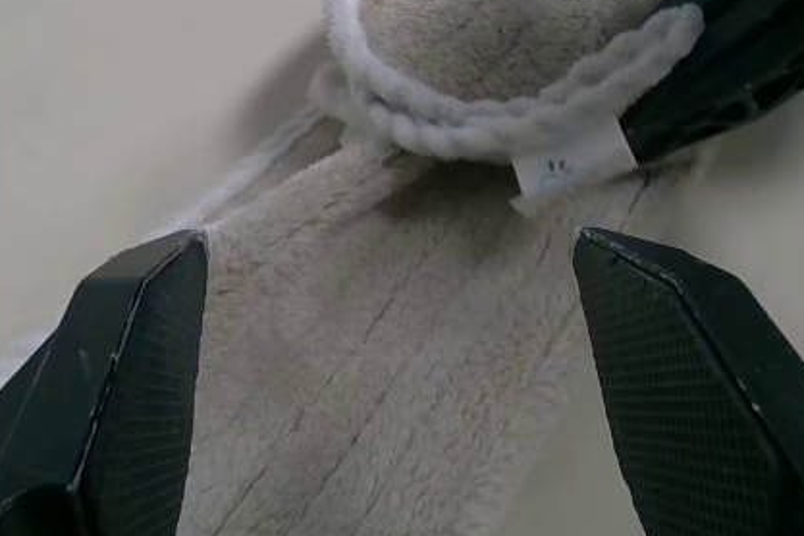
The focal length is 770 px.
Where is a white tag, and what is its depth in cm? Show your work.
Pixel: (596, 153)
Edge pixels: (520, 183), (625, 140)
Size in pixels = √((625 - 520)² + (183 - 140)²) = 113 px
Physical size ≈ 2.4 cm
Depth = focal length · physical size / size in pixels = 770 · 2.4 / 113 = 16.4 cm
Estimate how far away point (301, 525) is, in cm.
12.9
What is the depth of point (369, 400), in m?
0.146
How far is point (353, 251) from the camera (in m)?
0.174
